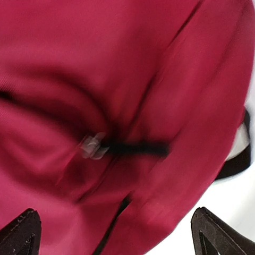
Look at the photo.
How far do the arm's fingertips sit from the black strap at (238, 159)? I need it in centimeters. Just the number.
14.9

